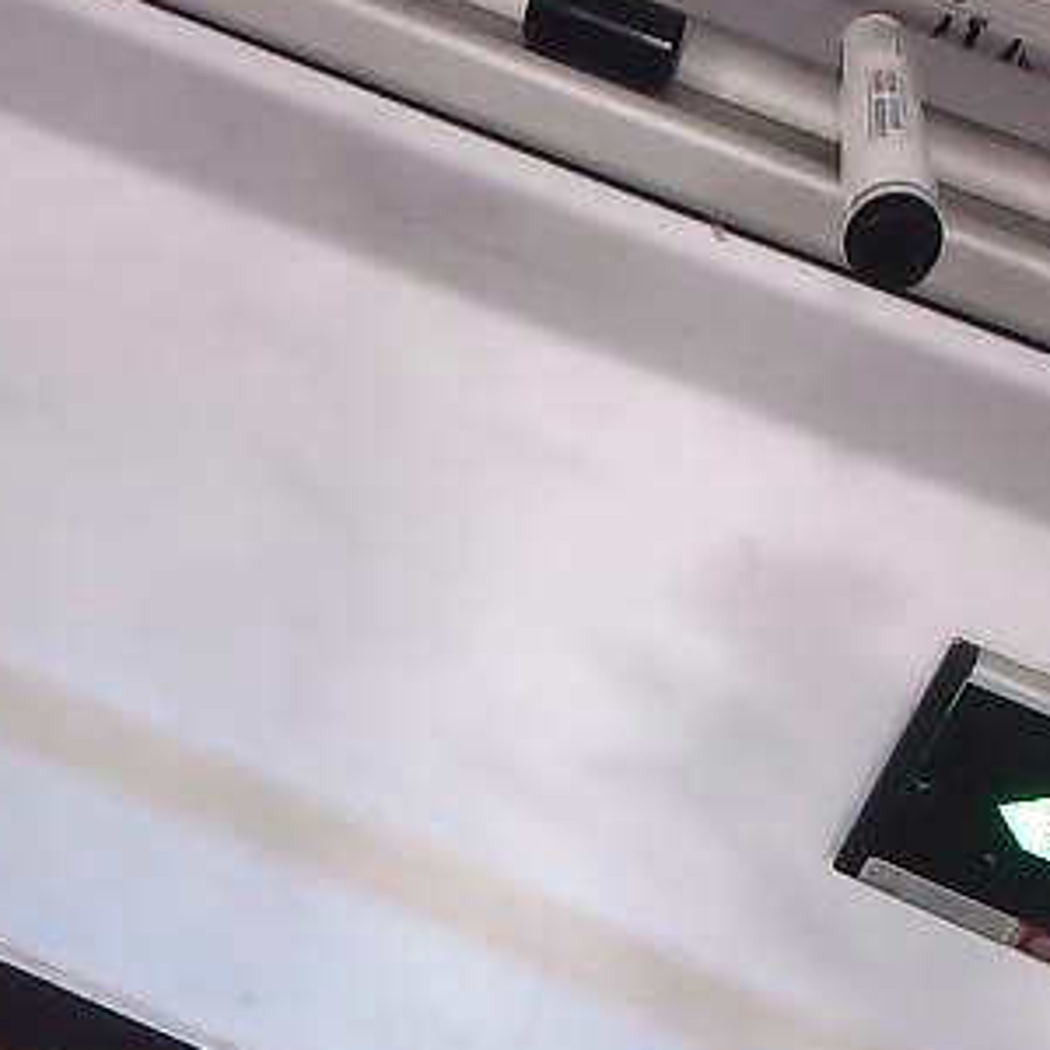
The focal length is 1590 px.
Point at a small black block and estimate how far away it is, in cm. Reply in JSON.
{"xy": [607, 29], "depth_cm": 33.4}
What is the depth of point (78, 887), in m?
1.107
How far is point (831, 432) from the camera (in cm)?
74.3
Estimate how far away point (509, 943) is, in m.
1.003
